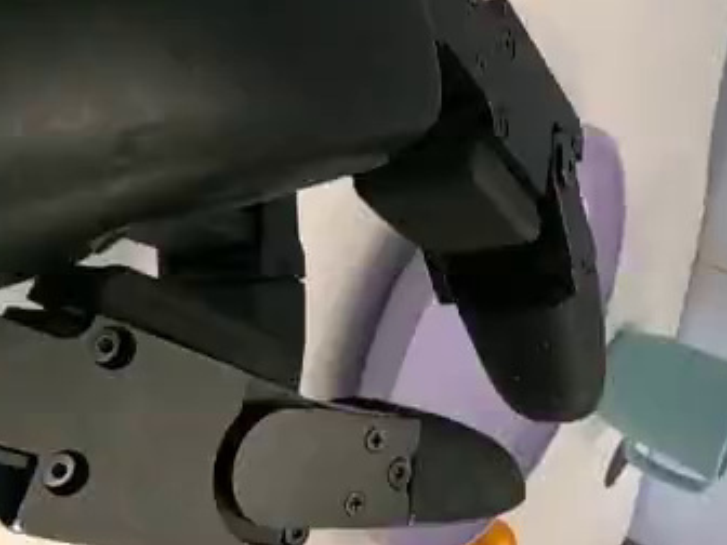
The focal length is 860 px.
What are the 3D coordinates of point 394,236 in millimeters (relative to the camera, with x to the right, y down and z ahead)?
(12, -13, 310)

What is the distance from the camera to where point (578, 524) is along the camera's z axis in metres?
0.696

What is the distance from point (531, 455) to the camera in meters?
0.436

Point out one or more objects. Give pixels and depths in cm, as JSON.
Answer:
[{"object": "mug", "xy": [680, 411], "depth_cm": 52.9}]

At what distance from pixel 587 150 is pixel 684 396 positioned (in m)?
0.238

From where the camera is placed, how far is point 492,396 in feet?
1.377

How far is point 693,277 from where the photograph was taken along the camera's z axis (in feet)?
2.261

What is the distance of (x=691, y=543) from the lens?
83.7cm

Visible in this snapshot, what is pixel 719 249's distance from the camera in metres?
0.657

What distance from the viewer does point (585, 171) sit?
38.3cm

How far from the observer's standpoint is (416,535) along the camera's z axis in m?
0.378

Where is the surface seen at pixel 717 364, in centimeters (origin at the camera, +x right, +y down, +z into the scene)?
(23.2, 6.0, 53.7)
